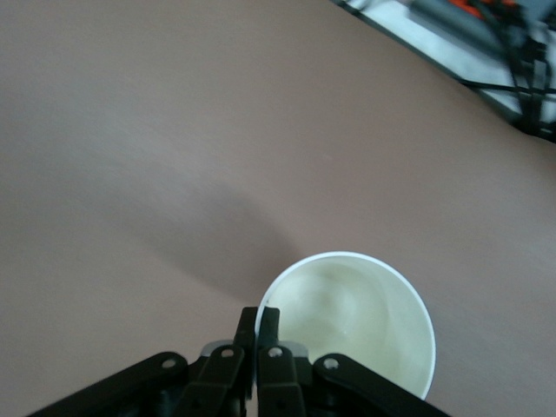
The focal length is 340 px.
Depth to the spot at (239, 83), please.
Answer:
27.9 centimetres.
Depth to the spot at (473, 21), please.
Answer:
27.2 centimetres.
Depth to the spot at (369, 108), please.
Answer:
28.1 centimetres.
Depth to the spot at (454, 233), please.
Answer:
27.6 centimetres.
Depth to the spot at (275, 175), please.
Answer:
27.5 centimetres.
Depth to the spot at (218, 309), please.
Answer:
26.6 centimetres.
